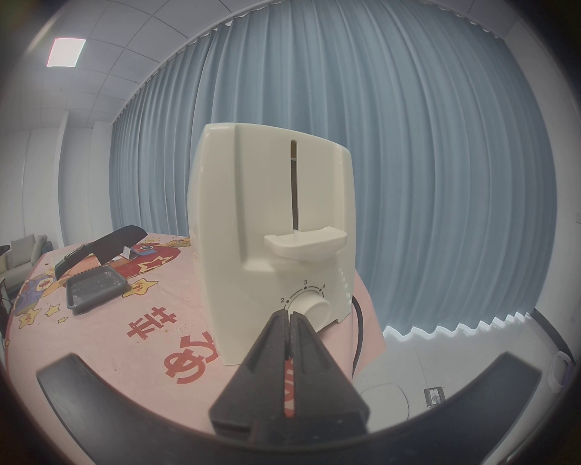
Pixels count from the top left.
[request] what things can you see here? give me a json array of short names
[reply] ["toaster", "gripper", "table", "pink tablecloth", "black tray", "curtain", "ceiling light", "power cord", "sofa"]
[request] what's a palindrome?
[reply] it's a word or phrase that reads the same forwards and backwards, like "level".
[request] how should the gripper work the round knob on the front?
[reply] grip its sides and twist gently
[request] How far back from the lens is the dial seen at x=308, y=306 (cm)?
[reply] Around 9.7 cm
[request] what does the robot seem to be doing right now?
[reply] it seems to be reaching for the controls on the front of a toaster.
